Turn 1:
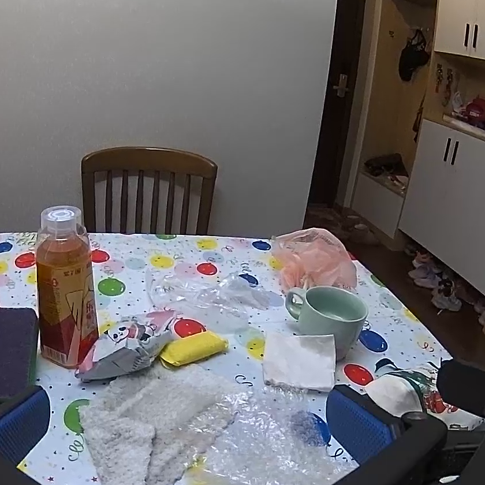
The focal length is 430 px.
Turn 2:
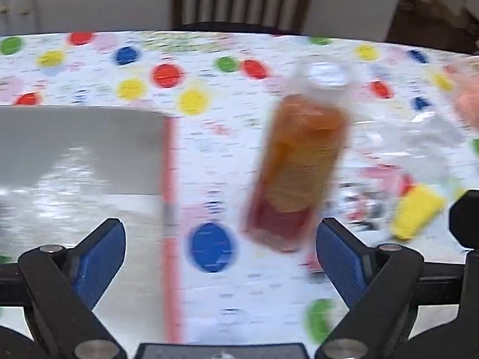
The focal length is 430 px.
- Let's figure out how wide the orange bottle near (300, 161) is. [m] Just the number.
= 0.058
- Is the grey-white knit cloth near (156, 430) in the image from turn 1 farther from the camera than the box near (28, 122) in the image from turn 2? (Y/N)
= Y
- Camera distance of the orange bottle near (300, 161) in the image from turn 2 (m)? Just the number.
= 0.306
